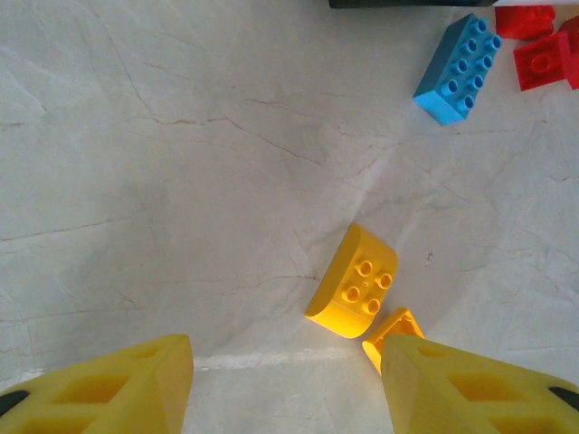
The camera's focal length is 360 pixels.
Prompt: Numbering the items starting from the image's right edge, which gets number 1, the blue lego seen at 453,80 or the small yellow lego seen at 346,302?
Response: the blue lego

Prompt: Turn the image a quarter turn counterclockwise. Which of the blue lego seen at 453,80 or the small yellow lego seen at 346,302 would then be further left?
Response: the blue lego

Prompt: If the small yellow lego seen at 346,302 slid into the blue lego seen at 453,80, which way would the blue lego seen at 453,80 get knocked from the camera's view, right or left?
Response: right

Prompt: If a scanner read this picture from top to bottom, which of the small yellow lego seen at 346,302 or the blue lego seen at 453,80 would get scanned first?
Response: the blue lego

